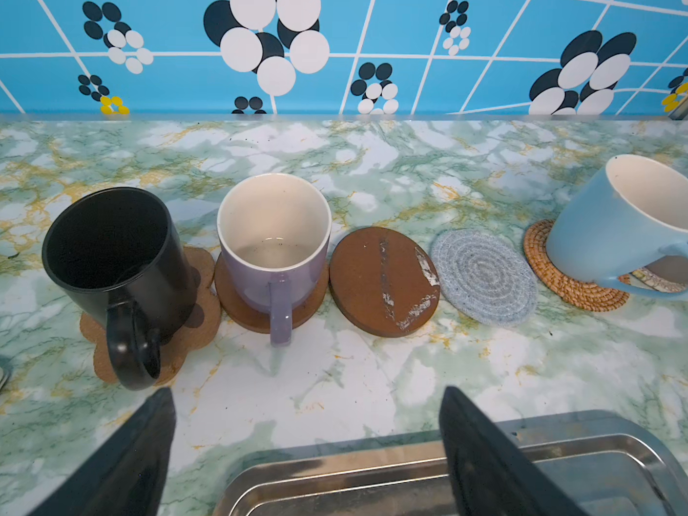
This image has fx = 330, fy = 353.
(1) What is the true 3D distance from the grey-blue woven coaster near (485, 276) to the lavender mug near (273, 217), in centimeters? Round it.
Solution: approximately 22 cm
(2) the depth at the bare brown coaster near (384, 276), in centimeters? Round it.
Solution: approximately 32 cm
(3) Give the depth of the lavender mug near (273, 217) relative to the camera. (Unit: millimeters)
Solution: approximately 304 mm
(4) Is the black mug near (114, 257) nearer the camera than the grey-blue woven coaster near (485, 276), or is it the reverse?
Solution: the black mug
